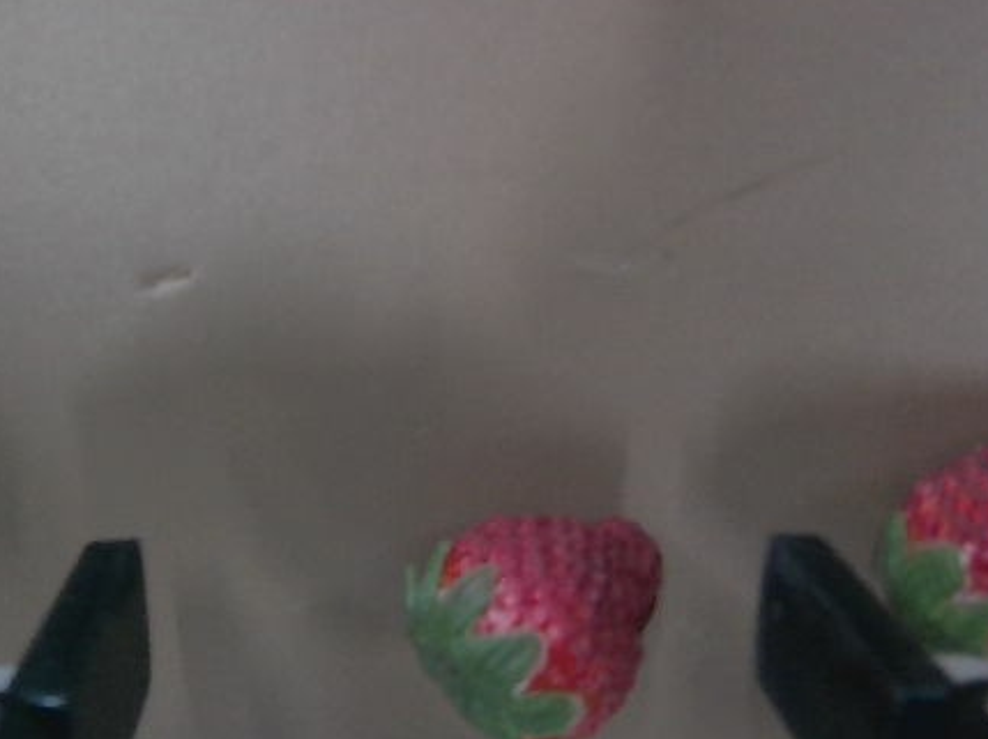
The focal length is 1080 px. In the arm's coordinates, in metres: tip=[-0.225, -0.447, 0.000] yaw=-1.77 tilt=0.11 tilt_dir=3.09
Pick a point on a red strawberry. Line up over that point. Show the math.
Red strawberry: pixel (986, 562)
Going straight down, the gripper lands at: (451, 576)
Error right in the image: about 0.066 m
Error up in the image: about 0.013 m
Image right, in the arm's axes = (cos(yaw), sin(yaw)) = (cos(-1.77), sin(-1.77)) = (-0.198, -0.980)
Image up, in the arm's axes = (-sin(yaw), cos(yaw)) = (0.980, -0.198)
Move = error right * image right + error up * image up = 0.066 * (-0.198, -0.980) + 0.013 * (0.980, -0.198) = (0.000, -0.067) m
Goal = tip + move = (-0.225, -0.447) + (0.000, -0.067) = (-0.225, -0.514) m
Length of the move = sqrt(0.000^2 + (-0.067)^2) = 0.067 m
Already lined up (within 0.02 m)? 0.067 >= 0.02, so no
